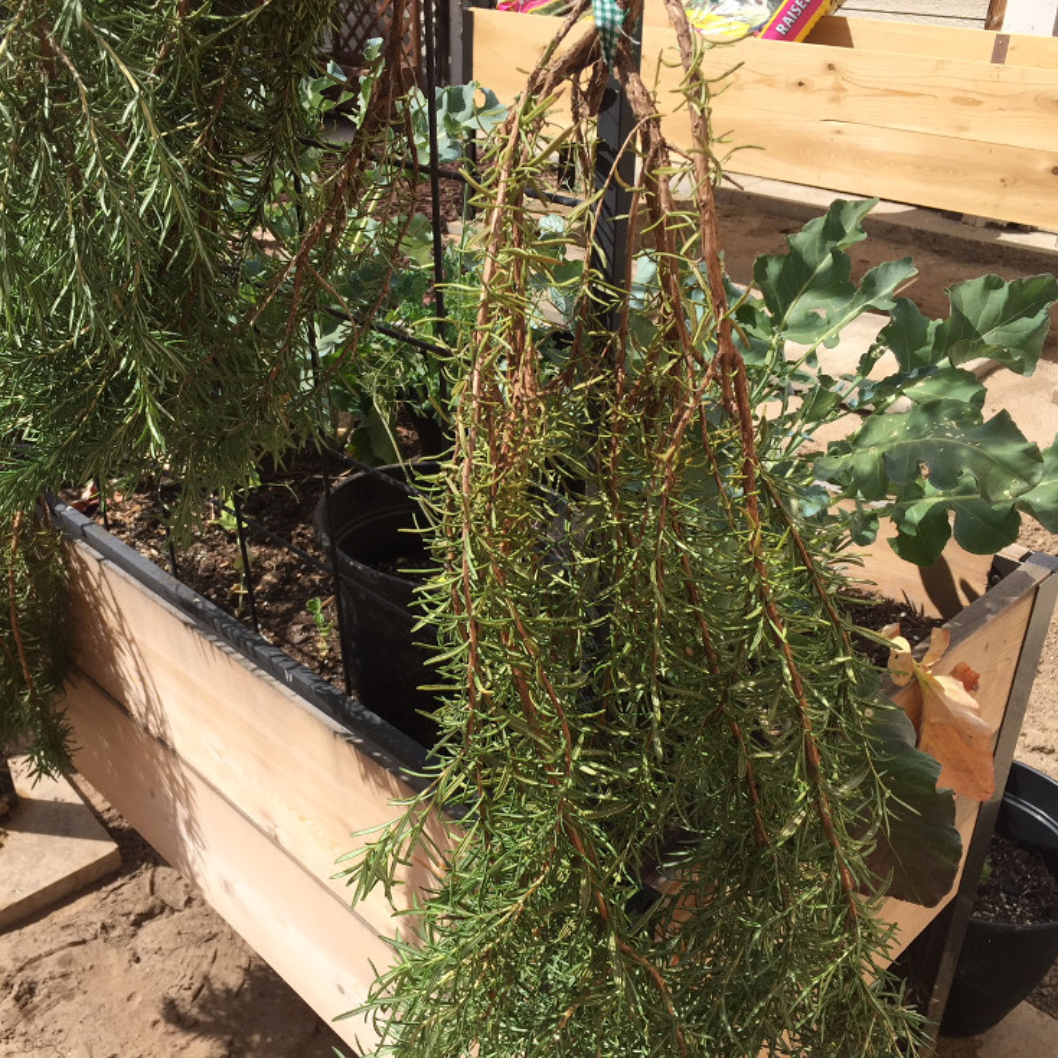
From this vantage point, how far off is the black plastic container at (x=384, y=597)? 1.437 metres
